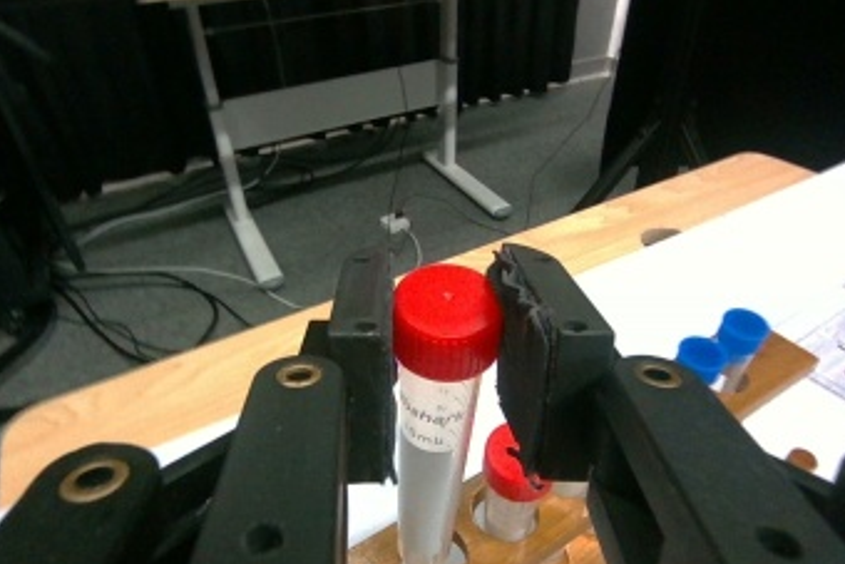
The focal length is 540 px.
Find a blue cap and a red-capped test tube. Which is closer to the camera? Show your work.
Blue cap: at (699, 354), depth: about 19.6 cm
Red-capped test tube: at (513, 493), depth: about 15.3 cm
Compare the depths: 15.3 < 19.6
Closer to the camera: red-capped test tube
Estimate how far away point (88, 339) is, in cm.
133.1
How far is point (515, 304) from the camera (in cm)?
8.9
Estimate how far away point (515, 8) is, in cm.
222.5
